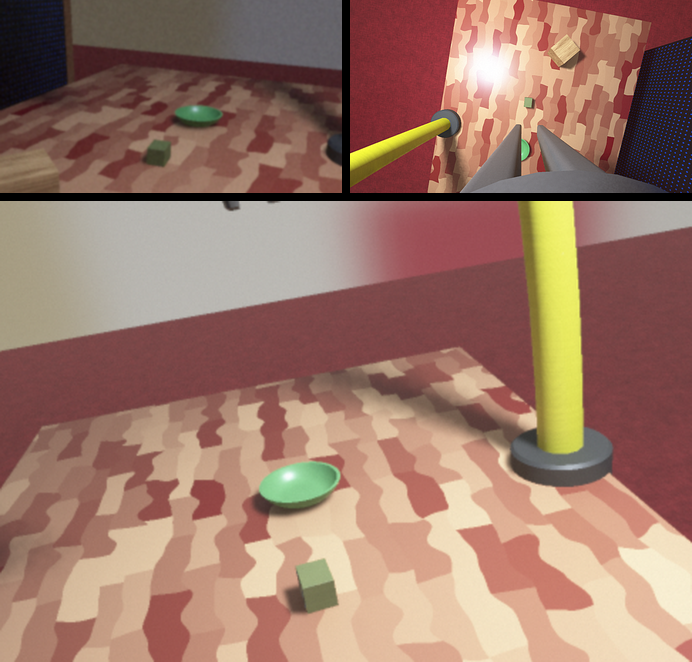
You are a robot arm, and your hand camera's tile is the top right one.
**Tell me whether the jaws would still fall short of the block at (528, 102) once pushed 10 centimeters along their axis. True or false?**
True

